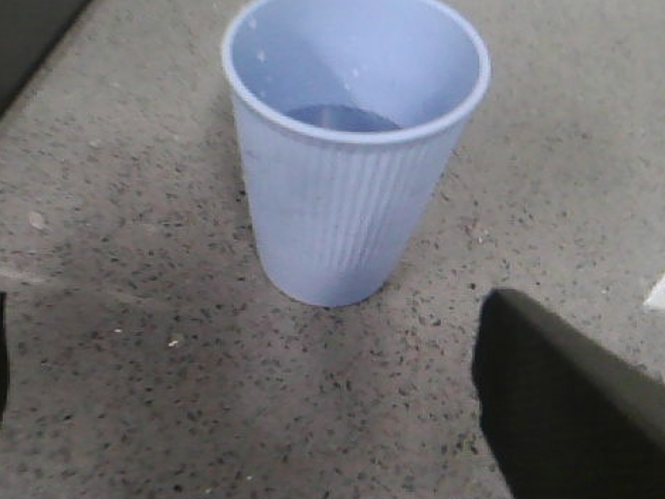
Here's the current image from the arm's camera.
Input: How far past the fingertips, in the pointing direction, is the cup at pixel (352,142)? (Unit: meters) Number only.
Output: 0.078
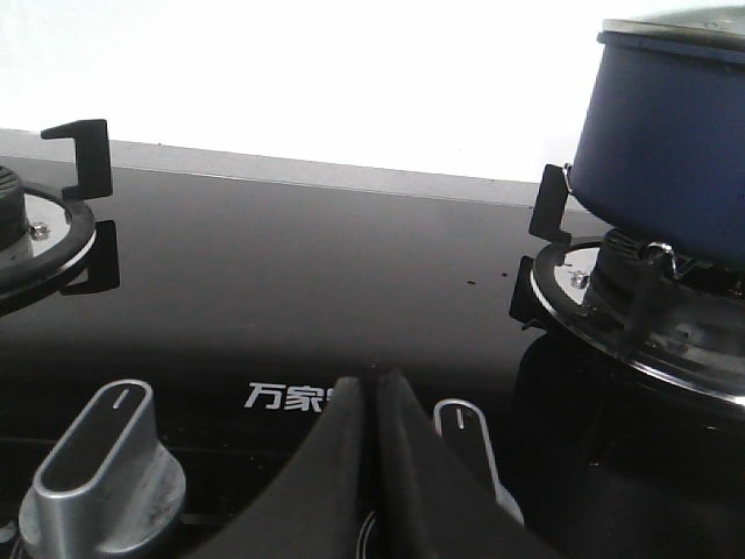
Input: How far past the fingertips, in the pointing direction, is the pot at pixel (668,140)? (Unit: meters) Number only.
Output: 0.151
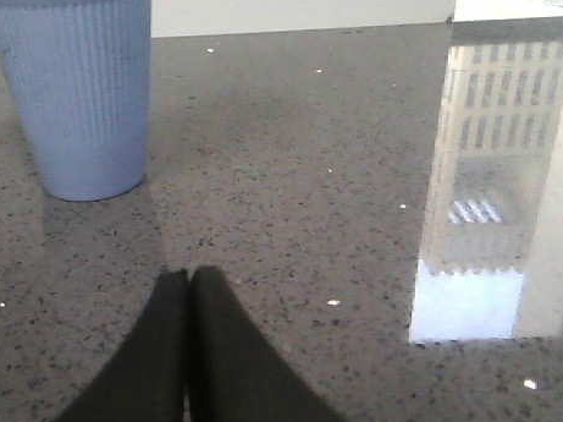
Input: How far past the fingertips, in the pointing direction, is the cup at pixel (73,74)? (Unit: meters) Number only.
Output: 0.159
